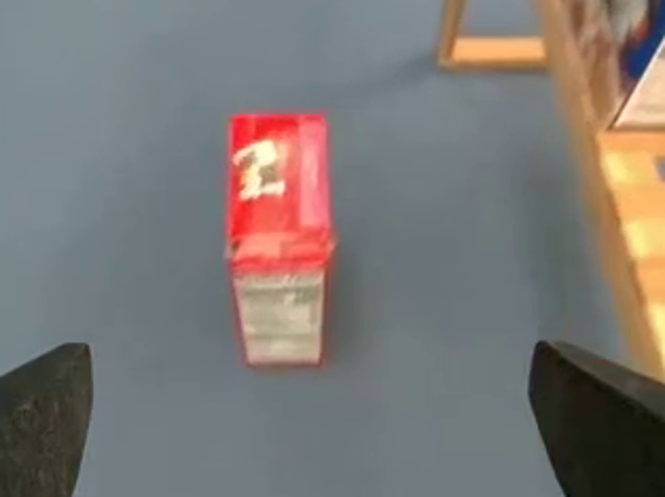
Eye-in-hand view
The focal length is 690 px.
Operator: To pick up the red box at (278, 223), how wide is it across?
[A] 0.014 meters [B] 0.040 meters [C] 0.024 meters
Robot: B
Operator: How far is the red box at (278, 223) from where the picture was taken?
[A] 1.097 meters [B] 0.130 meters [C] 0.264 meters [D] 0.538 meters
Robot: C
